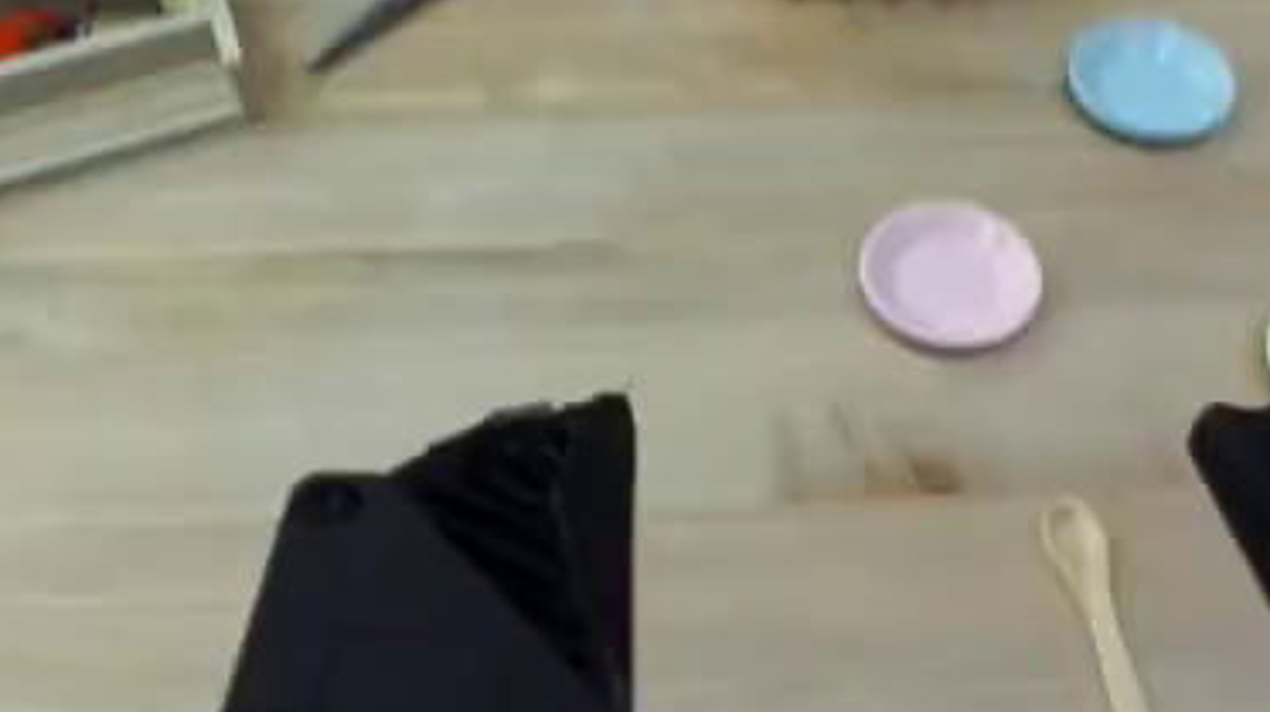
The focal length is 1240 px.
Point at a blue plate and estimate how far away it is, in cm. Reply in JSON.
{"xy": [1149, 66], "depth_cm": 61.8}
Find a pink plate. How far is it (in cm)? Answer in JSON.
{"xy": [944, 260], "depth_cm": 55.7}
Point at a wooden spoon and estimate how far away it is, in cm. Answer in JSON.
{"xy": [1074, 539], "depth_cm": 48.7}
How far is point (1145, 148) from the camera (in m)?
0.595
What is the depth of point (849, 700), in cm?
45.7
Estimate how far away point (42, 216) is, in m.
0.596
